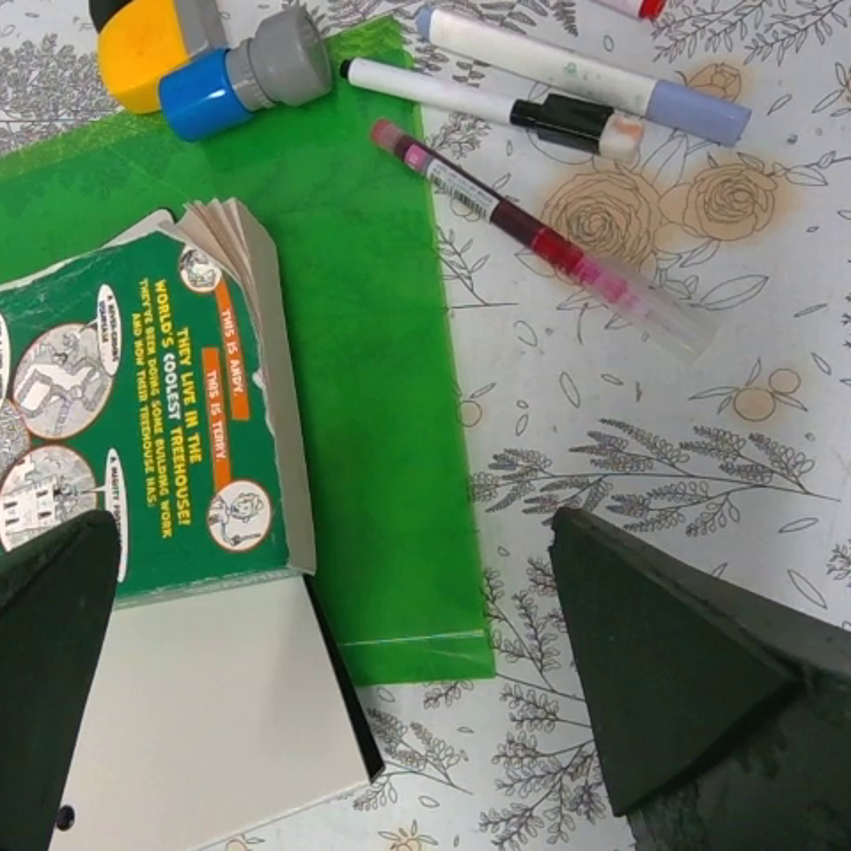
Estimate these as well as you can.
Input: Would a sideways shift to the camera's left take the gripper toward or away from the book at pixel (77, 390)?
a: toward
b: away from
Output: a: toward
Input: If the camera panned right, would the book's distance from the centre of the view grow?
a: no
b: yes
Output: b: yes
